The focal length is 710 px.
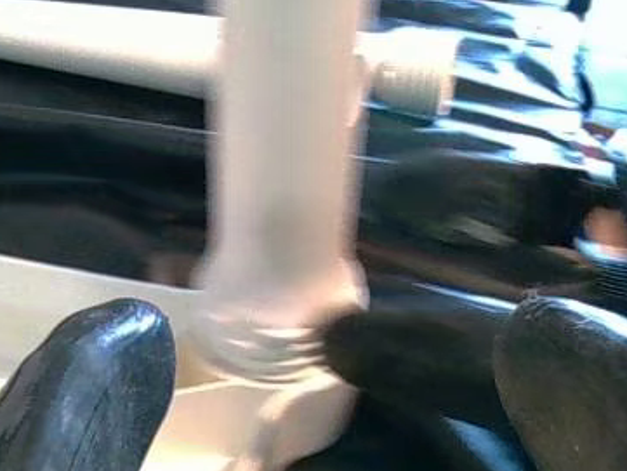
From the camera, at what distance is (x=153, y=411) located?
0.092 meters

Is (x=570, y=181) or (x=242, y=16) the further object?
(x=570, y=181)

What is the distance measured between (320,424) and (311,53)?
0.093 m

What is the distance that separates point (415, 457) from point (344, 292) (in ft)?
0.154

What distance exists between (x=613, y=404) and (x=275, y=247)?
111mm

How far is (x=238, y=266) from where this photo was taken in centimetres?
18.2

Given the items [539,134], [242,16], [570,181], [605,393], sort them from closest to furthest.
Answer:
1. [605,393]
2. [242,16]
3. [570,181]
4. [539,134]

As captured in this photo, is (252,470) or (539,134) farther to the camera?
(539,134)

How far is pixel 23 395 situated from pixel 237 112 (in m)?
0.106

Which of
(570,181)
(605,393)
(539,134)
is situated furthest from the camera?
(539,134)

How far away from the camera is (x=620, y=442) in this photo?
2.87 inches

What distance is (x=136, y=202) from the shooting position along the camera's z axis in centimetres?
31.4

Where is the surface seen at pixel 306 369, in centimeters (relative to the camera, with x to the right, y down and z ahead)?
(-0.2, 3.5, 18.2)

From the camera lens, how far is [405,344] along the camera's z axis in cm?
17.3

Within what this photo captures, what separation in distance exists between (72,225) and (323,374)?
0.159 meters

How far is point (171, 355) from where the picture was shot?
10.2cm

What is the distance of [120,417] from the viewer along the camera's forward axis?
7.8 cm

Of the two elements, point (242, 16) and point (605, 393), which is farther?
point (242, 16)

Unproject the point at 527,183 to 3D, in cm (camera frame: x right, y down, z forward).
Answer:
(6.0, -1.4, 20.3)

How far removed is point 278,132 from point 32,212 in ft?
0.589

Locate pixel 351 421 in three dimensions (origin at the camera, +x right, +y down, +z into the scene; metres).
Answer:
(0.010, 0.051, 0.192)

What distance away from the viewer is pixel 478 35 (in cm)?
50.2

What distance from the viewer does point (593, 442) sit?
7.9cm
